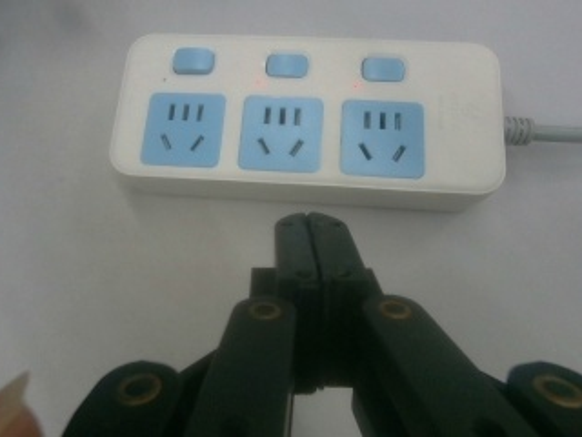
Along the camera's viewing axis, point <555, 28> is 21 centimeters out.
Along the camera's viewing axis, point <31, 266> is 18 centimeters out.
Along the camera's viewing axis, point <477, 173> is 16 centimeters out.
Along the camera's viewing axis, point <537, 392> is 6 centimeters out.
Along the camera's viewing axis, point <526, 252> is 18 centimeters out.
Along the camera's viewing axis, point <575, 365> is 17 centimeters out.
